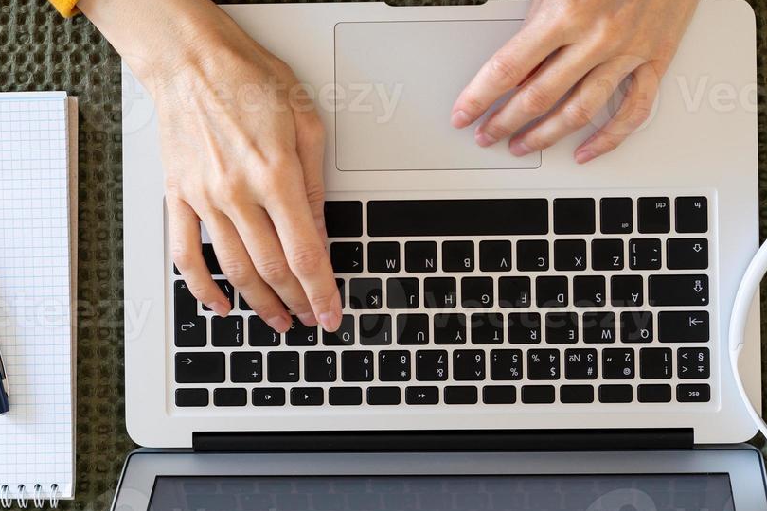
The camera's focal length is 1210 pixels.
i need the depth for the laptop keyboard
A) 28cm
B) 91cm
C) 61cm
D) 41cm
C) 61cm
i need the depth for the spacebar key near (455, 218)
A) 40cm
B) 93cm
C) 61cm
C) 61cm
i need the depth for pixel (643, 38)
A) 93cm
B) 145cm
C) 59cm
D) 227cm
C) 59cm
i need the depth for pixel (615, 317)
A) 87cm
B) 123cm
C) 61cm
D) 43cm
C) 61cm
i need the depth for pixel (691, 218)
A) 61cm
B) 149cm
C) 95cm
A) 61cm
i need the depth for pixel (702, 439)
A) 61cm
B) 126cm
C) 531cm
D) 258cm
A) 61cm
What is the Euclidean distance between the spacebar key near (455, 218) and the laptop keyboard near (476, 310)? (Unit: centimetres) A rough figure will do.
5cm
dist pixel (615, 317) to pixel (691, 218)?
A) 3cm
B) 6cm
B) 6cm
